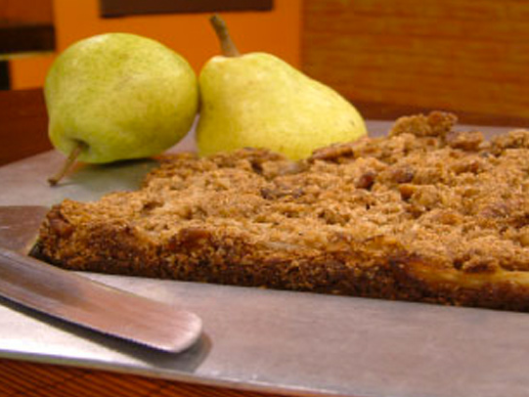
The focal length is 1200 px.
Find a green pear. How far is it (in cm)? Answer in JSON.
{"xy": [267, 106], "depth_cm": 55.9}
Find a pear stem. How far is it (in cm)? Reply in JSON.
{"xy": [67, 163], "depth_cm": 53.0}
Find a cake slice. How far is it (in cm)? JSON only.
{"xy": [406, 225], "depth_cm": 41.9}
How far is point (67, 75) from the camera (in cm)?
54.2
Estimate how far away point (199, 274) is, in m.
0.404
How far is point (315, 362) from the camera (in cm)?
35.2
